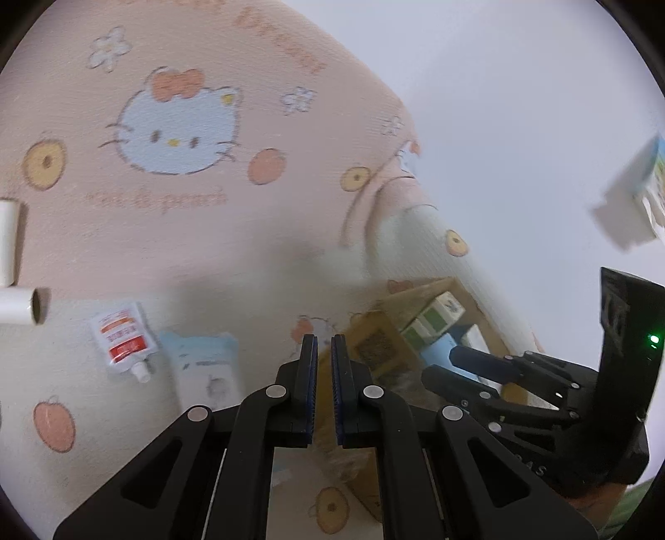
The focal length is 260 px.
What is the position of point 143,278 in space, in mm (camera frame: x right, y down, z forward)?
(-242, 4, 273)

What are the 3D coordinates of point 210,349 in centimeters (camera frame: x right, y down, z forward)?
(-12.7, 7.9, 24.8)

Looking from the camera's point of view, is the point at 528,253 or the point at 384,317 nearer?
the point at 384,317

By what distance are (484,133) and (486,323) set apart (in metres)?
0.463

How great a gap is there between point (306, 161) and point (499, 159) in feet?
1.501

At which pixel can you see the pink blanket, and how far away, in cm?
[208,233], 35.6 cm

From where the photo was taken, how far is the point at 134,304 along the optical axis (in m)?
0.241

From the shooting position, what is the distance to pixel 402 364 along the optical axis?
18.4cm

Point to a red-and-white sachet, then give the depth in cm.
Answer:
[123, 341], 20.3 cm

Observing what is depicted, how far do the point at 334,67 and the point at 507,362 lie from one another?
461 millimetres

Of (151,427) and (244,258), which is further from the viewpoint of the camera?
(244,258)

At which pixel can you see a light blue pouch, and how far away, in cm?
(204, 366), 22.8 cm

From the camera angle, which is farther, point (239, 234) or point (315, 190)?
point (315, 190)

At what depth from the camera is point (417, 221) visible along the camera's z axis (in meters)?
0.465

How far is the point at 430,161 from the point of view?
56.2cm

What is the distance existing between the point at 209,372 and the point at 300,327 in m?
0.187

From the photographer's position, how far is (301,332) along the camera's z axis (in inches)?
15.39

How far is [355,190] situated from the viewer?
1.752ft

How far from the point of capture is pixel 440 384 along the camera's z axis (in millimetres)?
137

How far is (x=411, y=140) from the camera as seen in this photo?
1.728 ft
